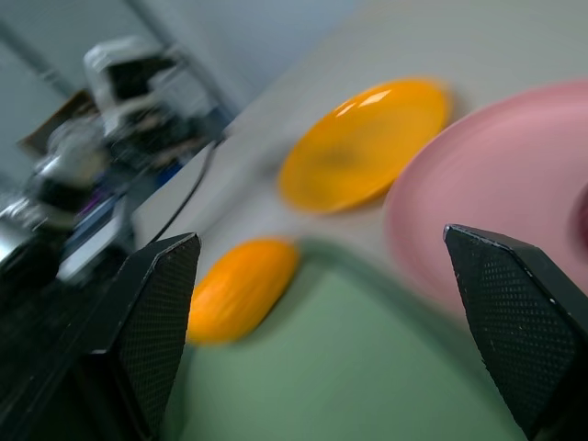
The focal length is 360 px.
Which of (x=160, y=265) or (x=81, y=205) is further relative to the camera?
(x=81, y=205)

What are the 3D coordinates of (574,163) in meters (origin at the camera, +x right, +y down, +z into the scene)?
(0.181, -0.035, 0.229)

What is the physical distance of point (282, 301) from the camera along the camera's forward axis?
306mm

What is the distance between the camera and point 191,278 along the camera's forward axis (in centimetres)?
9.3

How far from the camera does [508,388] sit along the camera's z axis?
0.242ft

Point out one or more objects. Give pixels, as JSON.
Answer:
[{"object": "yellow plate", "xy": [363, 141]}]

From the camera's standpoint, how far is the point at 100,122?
1.339 ft

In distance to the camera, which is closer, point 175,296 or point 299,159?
point 175,296

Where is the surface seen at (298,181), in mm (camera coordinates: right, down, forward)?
(10, -43, 417)

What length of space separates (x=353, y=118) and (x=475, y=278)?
387 millimetres

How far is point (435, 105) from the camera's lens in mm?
346

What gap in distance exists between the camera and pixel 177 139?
355 mm

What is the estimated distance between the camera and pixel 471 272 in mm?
88

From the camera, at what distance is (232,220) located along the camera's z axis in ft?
1.550

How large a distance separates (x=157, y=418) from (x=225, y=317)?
21.1 centimetres

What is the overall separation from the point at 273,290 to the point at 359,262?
0.071 m

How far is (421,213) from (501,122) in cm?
9.6

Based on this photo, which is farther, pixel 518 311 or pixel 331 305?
pixel 331 305
